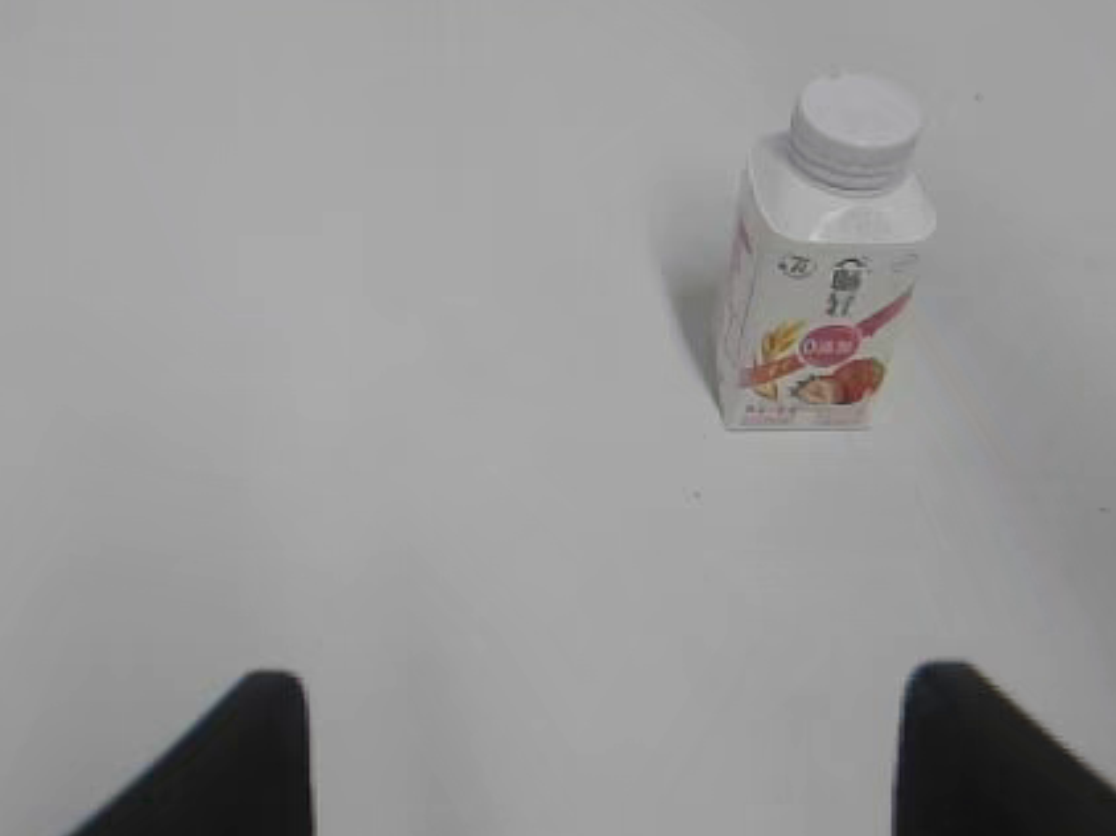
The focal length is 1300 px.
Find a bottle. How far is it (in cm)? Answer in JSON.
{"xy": [821, 276], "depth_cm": 39.3}
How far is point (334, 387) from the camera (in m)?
0.466
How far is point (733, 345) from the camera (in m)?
0.436
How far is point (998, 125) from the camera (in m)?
0.592
